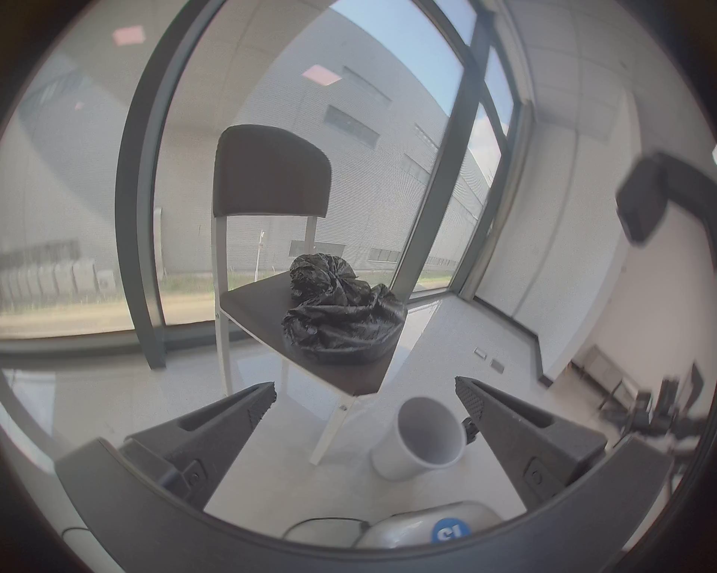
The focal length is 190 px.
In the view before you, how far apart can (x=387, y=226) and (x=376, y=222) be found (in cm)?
9.9

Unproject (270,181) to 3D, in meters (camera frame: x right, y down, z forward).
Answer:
(-0.200, -0.242, 0.382)

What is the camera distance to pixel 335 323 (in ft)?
1.167

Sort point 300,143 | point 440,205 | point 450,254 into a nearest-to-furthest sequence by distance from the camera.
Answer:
1. point 300,143
2. point 440,205
3. point 450,254

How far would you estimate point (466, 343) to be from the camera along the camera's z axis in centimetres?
141.2

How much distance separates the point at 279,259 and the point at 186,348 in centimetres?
55.1

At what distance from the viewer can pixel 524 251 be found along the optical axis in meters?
2.084

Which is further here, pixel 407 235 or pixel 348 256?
pixel 407 235

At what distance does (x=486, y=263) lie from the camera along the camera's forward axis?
226.1 cm

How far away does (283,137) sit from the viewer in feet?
1.175

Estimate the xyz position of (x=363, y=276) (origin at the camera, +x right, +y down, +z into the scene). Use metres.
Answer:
(0.033, -0.077, 1.280)

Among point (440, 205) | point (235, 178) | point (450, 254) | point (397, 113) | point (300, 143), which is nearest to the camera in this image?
point (235, 178)

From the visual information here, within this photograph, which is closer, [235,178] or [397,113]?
[235,178]

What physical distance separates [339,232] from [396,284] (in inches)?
27.69

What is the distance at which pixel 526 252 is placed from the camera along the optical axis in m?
2.064

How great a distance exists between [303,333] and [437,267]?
6.392ft

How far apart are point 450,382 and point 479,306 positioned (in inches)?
76.48

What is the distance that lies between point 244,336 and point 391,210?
105.8cm

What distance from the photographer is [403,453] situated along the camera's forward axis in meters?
0.371

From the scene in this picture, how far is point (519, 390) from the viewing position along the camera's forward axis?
1.014 meters

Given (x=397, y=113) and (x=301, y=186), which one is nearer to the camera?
(x=301, y=186)

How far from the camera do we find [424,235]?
4.247 feet

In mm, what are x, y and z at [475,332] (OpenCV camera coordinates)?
(1121, 424, 1647)
